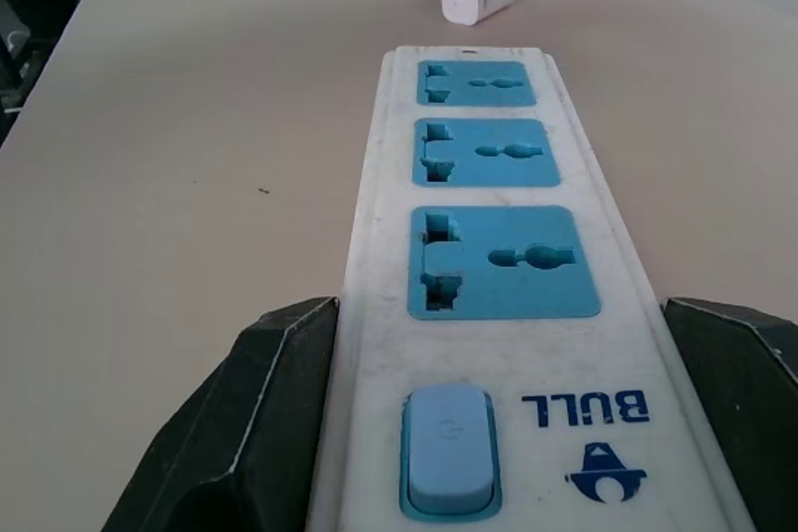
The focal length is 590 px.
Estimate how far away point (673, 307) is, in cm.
9.8
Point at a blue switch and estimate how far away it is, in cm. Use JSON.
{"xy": [450, 455], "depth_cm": 7.3}
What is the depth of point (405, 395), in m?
0.082
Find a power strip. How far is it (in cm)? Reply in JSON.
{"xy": [496, 291], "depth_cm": 9.9}
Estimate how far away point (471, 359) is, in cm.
8.7
